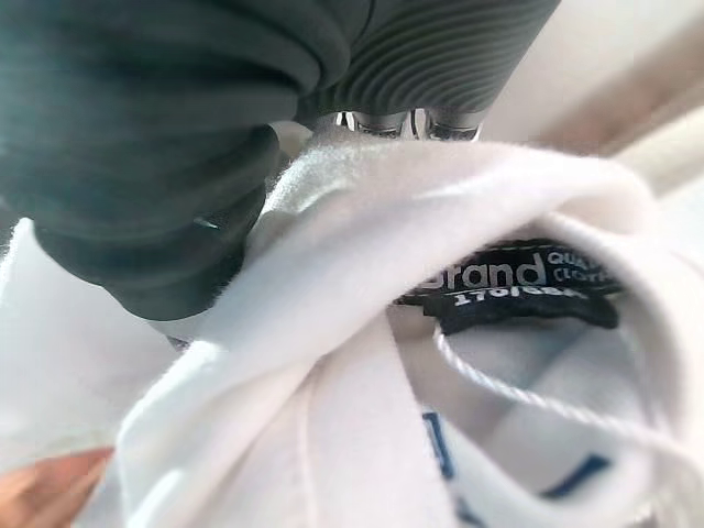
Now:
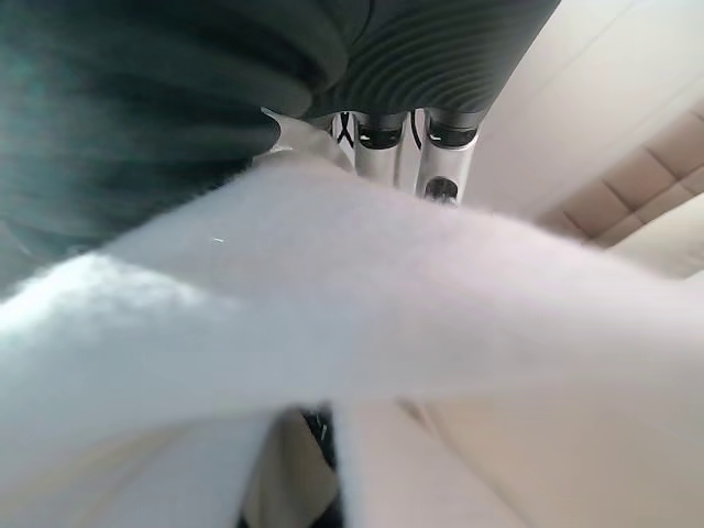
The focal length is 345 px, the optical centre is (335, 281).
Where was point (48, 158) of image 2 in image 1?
out of view
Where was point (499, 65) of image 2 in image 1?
on the gripper
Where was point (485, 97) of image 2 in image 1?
on the gripper
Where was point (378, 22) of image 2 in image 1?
on the gripper
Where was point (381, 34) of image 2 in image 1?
on the gripper
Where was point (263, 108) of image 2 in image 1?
on the gripper
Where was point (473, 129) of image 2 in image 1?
on the gripper
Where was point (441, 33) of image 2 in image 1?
on the gripper
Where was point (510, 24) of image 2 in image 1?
on the gripper
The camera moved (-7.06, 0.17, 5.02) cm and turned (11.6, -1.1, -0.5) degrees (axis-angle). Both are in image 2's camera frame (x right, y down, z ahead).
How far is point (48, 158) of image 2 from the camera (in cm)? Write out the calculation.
In image 1: out of view, so can't triangulate
Estimated depth ≈ 4.6 cm
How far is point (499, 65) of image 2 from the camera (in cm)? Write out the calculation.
In image 1: it moves with the camera, so can't triangulate
Estimated depth ≈ 7.9 cm
